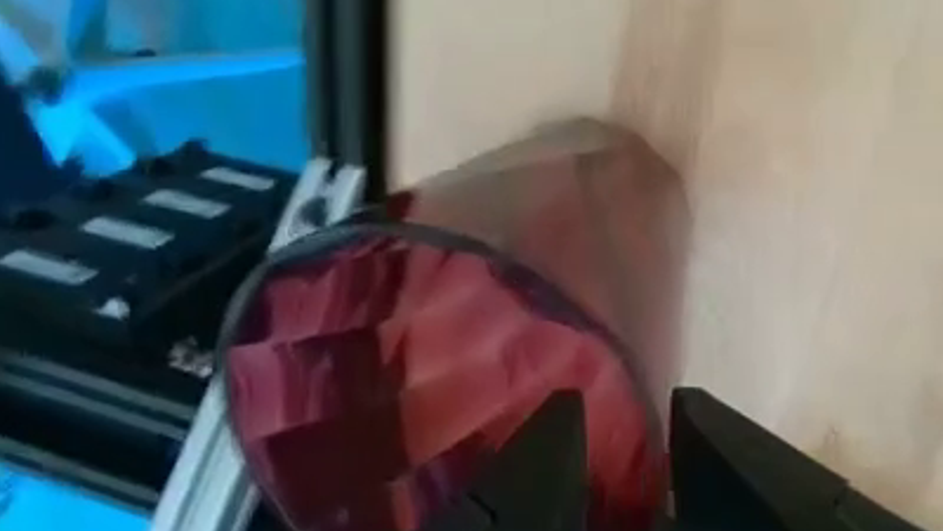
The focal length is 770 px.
### Does the black frame rail at (347,10) lie on the left-hand or right-hand side of the gripper?
Left

### State the up/down offset of the black frame rail at (347,10) from the gripper's pointing line in the gripper's frame. I need it in metres.
Up 0.055 m

### Tell me how much farther the gripper must advance to line up with the black frame rail at (347,10). I need it in metres.
Roughly 0.147 m

